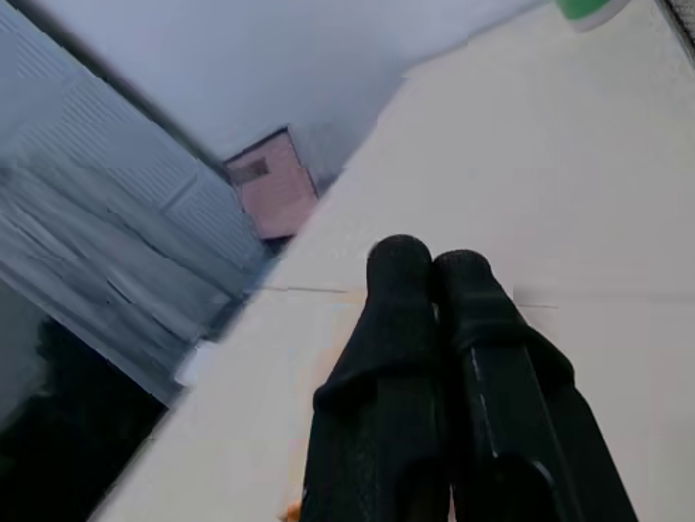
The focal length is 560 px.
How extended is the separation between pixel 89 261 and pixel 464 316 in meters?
1.31

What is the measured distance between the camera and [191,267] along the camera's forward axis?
134.3 cm

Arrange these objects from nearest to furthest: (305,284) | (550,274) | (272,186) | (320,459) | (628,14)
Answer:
1. (320,459)
2. (550,274)
3. (628,14)
4. (305,284)
5. (272,186)

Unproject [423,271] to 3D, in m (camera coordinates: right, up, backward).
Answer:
(0.013, -0.002, -0.091)

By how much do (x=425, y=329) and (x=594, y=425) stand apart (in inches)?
0.89

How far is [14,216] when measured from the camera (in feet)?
3.92

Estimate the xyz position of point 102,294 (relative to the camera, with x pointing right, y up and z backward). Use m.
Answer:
(-0.544, -0.073, -1.254)

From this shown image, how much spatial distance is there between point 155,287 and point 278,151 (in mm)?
528

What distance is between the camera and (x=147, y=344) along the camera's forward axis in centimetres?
129.7

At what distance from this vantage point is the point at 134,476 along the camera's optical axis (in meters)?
0.55

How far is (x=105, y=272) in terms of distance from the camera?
1.25 m

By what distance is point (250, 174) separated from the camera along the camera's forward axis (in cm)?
111.0

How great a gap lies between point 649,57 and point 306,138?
0.70 metres

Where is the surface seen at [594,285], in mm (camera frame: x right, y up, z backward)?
(123, -12, -270)

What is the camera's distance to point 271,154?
1.02m

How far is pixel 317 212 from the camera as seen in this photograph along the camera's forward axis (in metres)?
0.69

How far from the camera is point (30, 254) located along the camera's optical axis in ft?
3.95

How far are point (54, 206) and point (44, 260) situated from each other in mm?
118

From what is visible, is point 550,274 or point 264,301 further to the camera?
point 264,301

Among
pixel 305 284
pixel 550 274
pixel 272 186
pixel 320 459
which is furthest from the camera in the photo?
pixel 272 186

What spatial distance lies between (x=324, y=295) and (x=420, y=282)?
1.358 ft

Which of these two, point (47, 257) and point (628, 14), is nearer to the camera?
point (628, 14)
